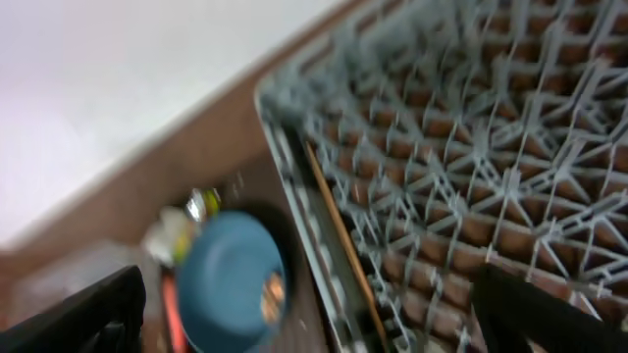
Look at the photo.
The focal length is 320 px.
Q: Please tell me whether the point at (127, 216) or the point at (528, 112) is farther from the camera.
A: point at (127, 216)
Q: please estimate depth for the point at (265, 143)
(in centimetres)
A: 55.6
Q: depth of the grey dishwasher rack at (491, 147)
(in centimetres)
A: 36.7
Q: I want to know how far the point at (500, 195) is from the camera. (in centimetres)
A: 35.0
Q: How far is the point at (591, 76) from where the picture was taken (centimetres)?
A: 28.6
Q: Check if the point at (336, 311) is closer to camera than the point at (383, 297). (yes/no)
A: yes
